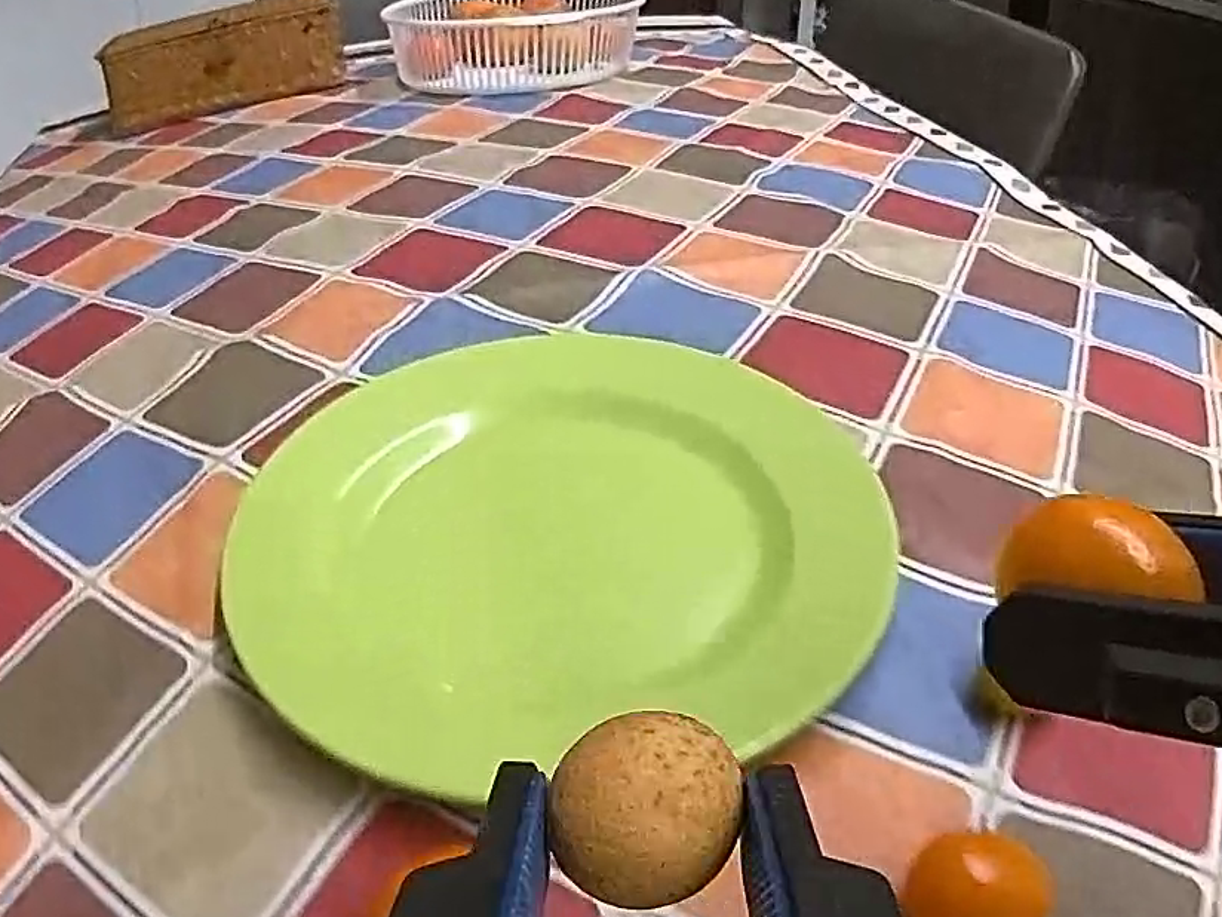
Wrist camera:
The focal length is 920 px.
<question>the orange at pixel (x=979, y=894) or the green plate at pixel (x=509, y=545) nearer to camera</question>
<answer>orange</answer>
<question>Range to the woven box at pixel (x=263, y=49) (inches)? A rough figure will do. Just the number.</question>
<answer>29</answer>
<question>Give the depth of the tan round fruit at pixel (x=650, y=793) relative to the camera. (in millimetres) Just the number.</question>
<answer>112</answer>
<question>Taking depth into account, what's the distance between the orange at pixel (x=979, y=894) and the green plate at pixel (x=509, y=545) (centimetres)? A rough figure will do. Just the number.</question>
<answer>18</answer>
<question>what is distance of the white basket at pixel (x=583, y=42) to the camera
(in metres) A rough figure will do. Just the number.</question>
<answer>0.76</answer>
